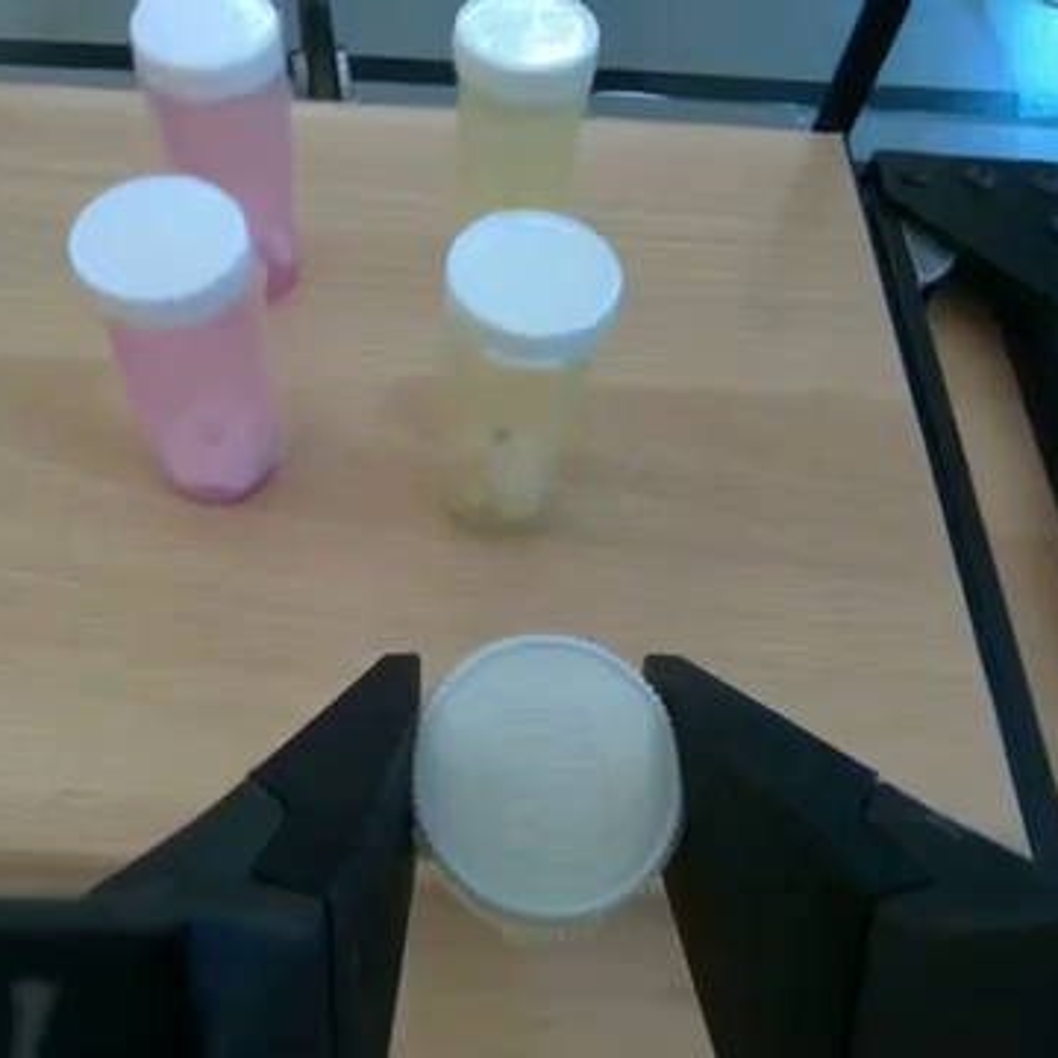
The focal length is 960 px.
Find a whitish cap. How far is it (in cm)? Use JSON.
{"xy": [542, 771], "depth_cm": 9.1}
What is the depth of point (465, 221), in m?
0.21
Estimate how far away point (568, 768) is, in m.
0.09
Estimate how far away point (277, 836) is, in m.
0.06
